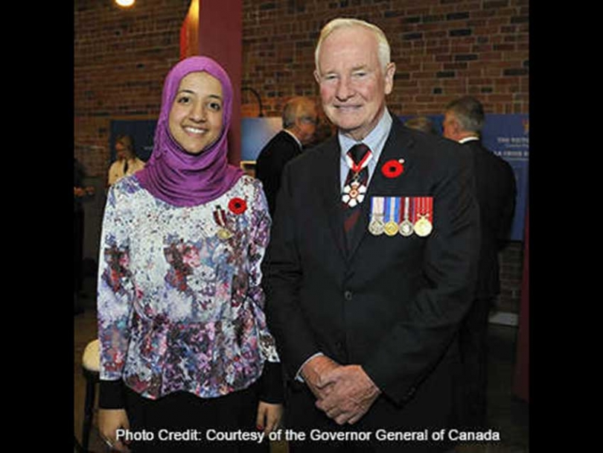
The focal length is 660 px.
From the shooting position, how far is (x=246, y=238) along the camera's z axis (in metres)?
1.89

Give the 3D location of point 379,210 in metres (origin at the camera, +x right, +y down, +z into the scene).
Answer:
(0.21, -0.04, 1.76)

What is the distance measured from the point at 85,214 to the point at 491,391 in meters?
5.10

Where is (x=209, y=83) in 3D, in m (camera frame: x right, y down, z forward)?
(-0.26, -0.41, 1.88)

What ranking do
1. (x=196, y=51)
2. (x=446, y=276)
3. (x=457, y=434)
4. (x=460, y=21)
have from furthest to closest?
1. (x=460, y=21)
2. (x=196, y=51)
3. (x=457, y=434)
4. (x=446, y=276)

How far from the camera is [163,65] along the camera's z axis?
8312 millimetres

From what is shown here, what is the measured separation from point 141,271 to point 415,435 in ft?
2.87

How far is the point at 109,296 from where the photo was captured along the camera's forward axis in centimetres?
184

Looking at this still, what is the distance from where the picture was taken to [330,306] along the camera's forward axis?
180cm

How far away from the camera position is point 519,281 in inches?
237

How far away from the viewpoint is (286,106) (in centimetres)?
457

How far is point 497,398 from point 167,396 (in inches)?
114

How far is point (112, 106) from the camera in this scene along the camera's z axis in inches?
349

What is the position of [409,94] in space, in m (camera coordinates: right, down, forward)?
(1.05, -1.28, 6.43)

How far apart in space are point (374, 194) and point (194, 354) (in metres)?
0.67

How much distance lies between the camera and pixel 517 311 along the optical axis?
6.04 m

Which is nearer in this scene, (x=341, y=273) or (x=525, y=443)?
(x=341, y=273)

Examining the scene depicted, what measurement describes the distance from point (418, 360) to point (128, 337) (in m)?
0.81

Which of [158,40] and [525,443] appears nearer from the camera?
[525,443]

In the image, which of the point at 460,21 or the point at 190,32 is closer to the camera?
the point at 190,32

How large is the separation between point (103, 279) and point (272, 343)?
0.51 metres

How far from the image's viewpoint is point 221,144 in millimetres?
1932

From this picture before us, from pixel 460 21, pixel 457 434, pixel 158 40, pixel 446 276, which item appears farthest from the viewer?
pixel 158 40
